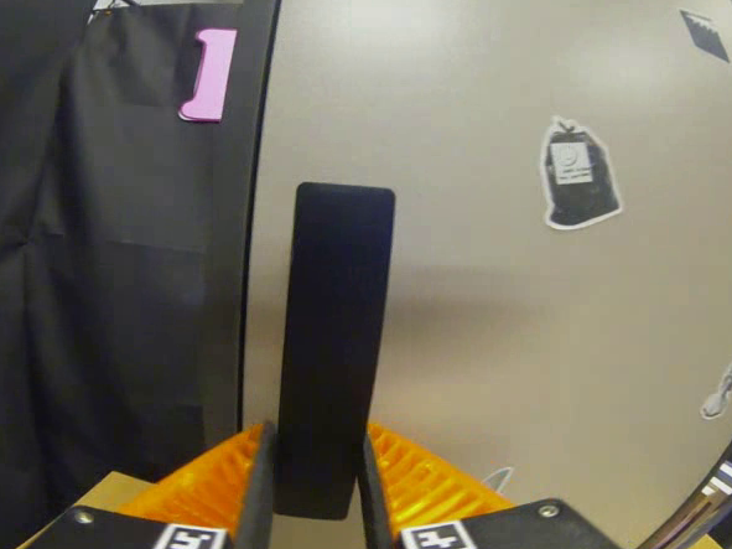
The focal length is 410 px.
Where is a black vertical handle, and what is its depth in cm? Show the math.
Position in the image: (342, 237)
Edges: (284, 347), (377, 355)
Size in the image = sqrt((377 - 284)**2 + (355 - 347)**2) = 93 px
True size ~ 2.9 cm
Distance from the camera = focal length * true size / size in the image = 410 * 2.9 / 93 = 12.8 cm
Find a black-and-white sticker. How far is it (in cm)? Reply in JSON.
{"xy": [436, 540], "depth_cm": 5.6}
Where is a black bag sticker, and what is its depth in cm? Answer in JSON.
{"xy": [579, 181], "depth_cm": 13.2}
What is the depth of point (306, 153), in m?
0.135
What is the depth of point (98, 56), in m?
0.829
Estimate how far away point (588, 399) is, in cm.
13.8
